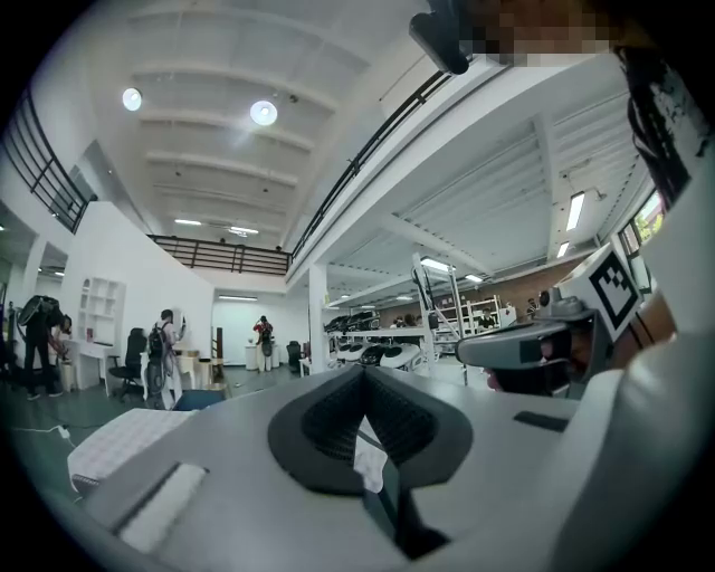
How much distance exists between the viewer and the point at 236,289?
13.108 feet

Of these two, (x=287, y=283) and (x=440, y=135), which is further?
(x=287, y=283)

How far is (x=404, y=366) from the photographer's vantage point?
1430 millimetres

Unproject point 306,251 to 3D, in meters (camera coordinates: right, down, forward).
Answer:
(-1.022, -0.627, 3.119)

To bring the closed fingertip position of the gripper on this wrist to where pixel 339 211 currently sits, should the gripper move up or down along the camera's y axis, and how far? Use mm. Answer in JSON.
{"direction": "up", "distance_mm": 1015}

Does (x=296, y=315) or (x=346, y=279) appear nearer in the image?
(x=346, y=279)

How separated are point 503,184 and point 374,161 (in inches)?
67.47

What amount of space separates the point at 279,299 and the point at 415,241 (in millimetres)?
4362

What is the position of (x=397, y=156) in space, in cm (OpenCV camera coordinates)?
(35.6, -123.1, 138.0)

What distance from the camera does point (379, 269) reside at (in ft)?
14.11

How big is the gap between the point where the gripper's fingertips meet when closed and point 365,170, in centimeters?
197.6

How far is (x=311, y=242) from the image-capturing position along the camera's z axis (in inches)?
112.89

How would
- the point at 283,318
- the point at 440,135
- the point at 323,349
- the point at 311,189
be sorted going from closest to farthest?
the point at 440,135, the point at 323,349, the point at 311,189, the point at 283,318

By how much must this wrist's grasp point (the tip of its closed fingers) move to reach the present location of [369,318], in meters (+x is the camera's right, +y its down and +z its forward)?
(0.105, 0.370, 1.934)

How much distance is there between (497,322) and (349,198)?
5.81 meters

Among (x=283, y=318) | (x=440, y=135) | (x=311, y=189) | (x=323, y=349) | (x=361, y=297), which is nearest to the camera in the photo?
(x=440, y=135)

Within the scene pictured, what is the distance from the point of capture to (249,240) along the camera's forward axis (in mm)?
5878

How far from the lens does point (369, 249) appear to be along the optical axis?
3170 millimetres

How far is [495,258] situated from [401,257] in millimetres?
2835

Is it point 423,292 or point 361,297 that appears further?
point 361,297

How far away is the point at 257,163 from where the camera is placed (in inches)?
154.31

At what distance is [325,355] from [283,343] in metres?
2.97

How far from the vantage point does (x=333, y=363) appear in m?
2.20

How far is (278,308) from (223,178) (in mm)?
4531

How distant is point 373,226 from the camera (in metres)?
2.05

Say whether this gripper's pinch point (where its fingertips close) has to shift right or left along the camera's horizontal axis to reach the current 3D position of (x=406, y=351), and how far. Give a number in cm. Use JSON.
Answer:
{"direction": "right", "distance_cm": 43.5}

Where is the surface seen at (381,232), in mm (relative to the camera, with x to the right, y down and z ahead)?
(341, -824, 2607)
